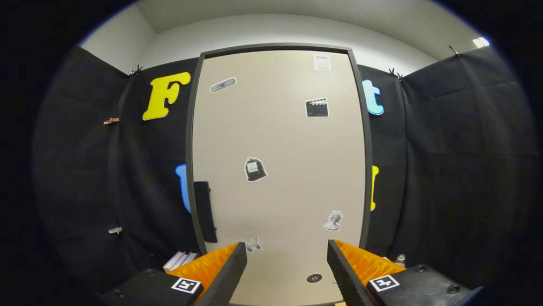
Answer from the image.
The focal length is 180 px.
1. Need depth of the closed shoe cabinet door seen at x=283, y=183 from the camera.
Depth: 35.7 cm.
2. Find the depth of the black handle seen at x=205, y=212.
Its depth is about 35.9 cm.
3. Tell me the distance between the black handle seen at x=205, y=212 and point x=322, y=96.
Close to 39.8 cm.
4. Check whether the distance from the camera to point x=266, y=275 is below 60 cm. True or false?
True.
